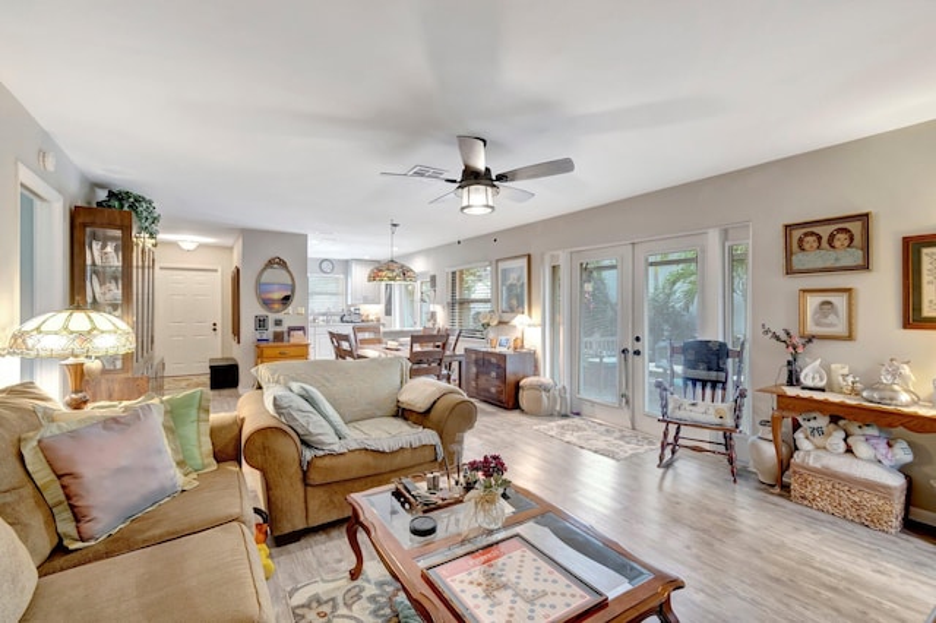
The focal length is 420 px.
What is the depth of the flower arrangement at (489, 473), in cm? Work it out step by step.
Endpoints: (464, 480), (510, 480)
Real size ≈ 19.2 cm
Size in pixels = 510 − 464 = 46 px
Distance from the camera = focal length × real size ÷ size in pixels = 420 × 19.2 ÷ 46 = 175.3 cm
